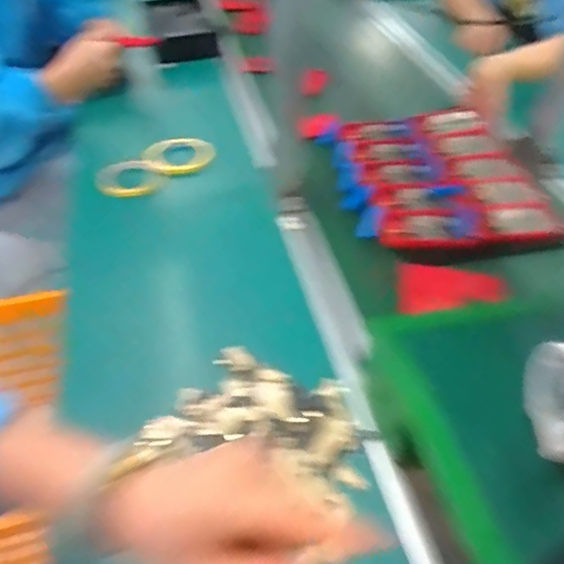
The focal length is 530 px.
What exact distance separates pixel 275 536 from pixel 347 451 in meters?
0.262

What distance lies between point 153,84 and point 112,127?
0.125m

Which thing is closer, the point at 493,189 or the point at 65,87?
the point at 493,189

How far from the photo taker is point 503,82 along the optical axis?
92.6 centimetres

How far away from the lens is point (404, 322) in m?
0.512

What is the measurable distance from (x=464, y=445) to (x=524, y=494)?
0.056 m

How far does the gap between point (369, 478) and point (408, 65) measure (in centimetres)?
147.2

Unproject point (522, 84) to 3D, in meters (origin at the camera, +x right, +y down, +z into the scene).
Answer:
(0.415, -0.340, 0.907)

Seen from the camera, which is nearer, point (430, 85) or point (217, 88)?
point (217, 88)

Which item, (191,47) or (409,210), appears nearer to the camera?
(409,210)

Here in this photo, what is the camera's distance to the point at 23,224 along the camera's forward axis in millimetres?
1164

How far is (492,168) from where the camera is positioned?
810 millimetres

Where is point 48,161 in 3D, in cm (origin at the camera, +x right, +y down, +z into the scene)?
(-47.7, -24.6, 105.7)

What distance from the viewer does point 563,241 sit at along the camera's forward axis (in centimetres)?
71.8

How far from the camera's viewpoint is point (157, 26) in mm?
1170

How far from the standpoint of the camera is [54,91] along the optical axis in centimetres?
90.9

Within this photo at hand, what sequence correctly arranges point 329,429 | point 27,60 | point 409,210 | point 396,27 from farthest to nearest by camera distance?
point 396,27, point 27,60, point 409,210, point 329,429

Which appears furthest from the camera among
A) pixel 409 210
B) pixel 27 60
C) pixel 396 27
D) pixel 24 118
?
pixel 396 27

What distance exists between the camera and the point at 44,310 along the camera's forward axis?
3.573 feet

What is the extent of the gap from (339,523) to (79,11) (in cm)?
118.2

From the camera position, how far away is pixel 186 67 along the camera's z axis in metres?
1.104

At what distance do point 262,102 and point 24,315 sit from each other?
67.3 centimetres

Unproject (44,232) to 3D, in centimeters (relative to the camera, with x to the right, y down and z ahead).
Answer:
(-54.4, -11.4, 119.1)
